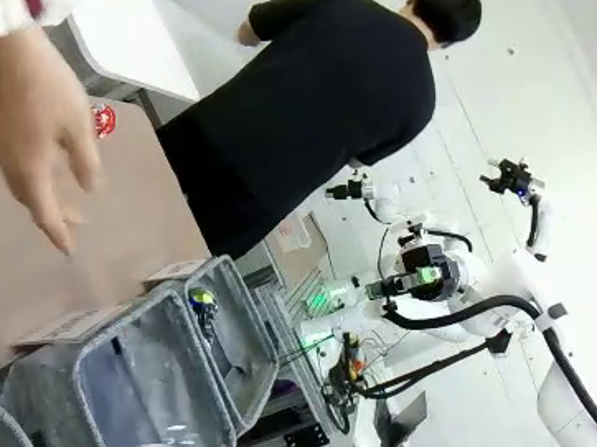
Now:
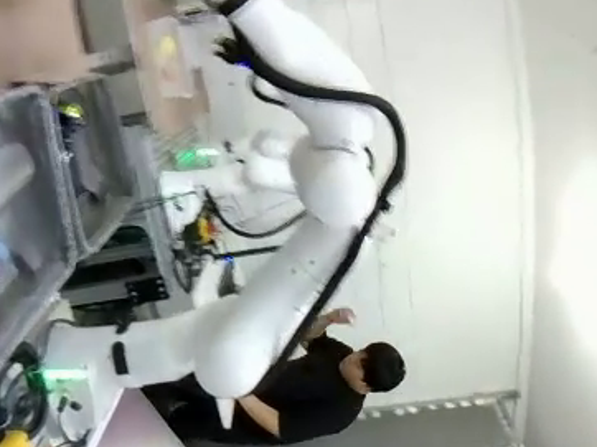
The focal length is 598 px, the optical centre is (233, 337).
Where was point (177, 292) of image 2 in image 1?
[336, 435]
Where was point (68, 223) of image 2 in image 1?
[223, 406]
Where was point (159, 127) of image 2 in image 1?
[286, 280]
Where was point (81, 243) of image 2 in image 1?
[238, 421]
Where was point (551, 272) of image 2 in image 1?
out of view
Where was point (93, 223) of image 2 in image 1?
[244, 397]
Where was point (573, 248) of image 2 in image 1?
out of view
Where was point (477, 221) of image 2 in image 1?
out of view
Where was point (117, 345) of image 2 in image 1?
out of view
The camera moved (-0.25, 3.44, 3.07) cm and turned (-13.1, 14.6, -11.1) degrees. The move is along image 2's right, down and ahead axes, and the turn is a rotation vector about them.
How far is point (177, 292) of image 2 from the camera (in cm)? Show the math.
Same point in image 1: (336, 435)
Lens distortion: small
Corrected for the turn = (336, 435) rotated by (13.1, -14.6, 11.1) degrees = (175, 300)
Disparity in y = 300 - 292 = 8 px, too small to triangulate
Depth ≈ 222.4 cm
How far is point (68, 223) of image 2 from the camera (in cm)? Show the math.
Same point in image 1: (223, 406)
Lens distortion: too large to triangulate
Depth ≈ 69.6 cm
